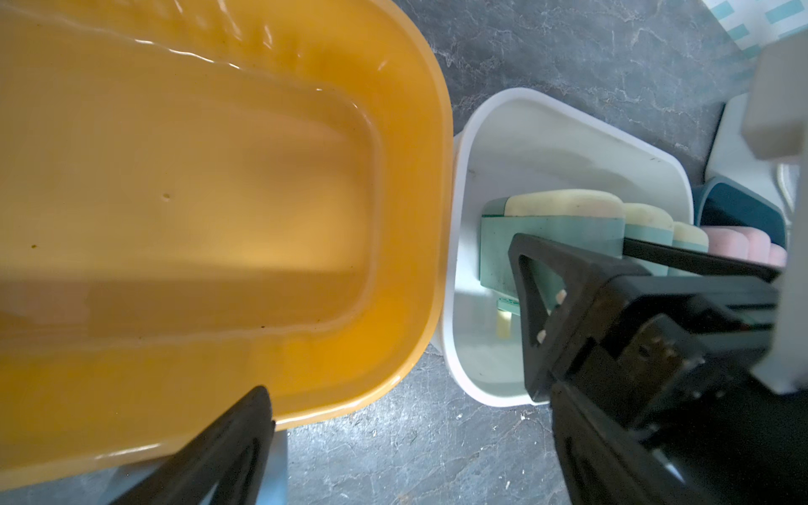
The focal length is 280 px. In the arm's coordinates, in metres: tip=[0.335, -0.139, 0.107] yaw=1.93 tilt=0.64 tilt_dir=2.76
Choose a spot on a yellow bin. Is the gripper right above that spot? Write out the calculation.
Yellow bin: pixel (225, 141)
Going straight down, the gripper lands at: (364, 354)
Offset right in the picture ≈ -0.061 m
Offset up in the picture ≈ 0.100 m
Picture right, in the arm's axes = (cos(yaw), sin(yaw)) = (cos(1.93), sin(1.93)) = (-0.352, 0.936)
Picture up, in the arm's axes = (-sin(yaw), cos(yaw)) = (-0.936, -0.352)
Move = offset right · picture right + offset up · picture up = -0.061 · (-0.352, 0.936) + 0.100 · (-0.936, -0.352) = (-0.072, -0.092) m
New position = tip + move = (0.335, -0.139) + (-0.072, -0.092) = (0.263, -0.231) m
Length of the move = √((-0.072)² + (-0.092)²) = 0.117 m
Lined up (within 0.02 m)? 0.117 ≥ 0.02, so no
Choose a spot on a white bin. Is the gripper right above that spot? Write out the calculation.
White bin: pixel (528, 144)
Going straight down, the gripper lands at: (364, 354)
Offset right in the picture ≈ 0.129 m
Offset up in the picture ≈ 0.117 m
Picture right, in the arm's axes = (cos(yaw), sin(yaw)) = (cos(1.93), sin(1.93)) = (-0.352, 0.936)
Picture up, in the arm's axes = (-sin(yaw), cos(yaw)) = (-0.936, -0.352)
Move = offset right · picture right + offset up · picture up = 0.129 · (-0.352, 0.936) + 0.117 · (-0.936, -0.352) = (-0.155, 0.080) m
New position = tip + move = (0.335, -0.139) + (-0.155, 0.080) = (0.180, -0.059) m
Length of the move = √((-0.155)² + 0.080²) = 0.174 m
Lined up (within 0.02 m)? 0.174 ≥ 0.02, so no
